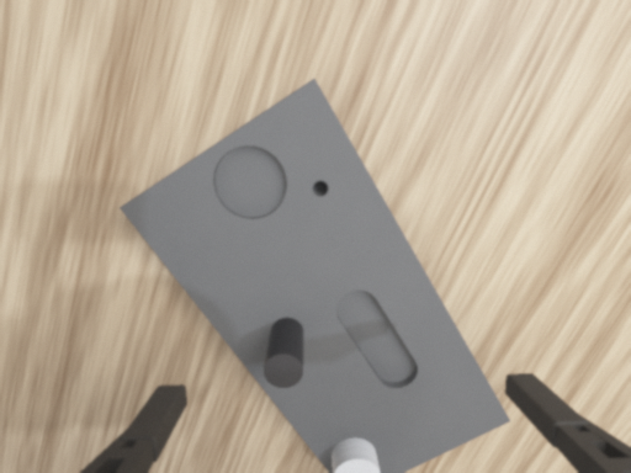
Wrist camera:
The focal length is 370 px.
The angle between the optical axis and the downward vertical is 17°.
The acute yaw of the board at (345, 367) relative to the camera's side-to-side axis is 58°.
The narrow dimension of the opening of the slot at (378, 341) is 2 cm.
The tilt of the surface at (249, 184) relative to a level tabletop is 0°.
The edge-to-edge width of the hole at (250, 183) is 3 cm.
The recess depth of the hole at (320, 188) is 1 cm.
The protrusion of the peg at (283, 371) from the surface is 3 cm.
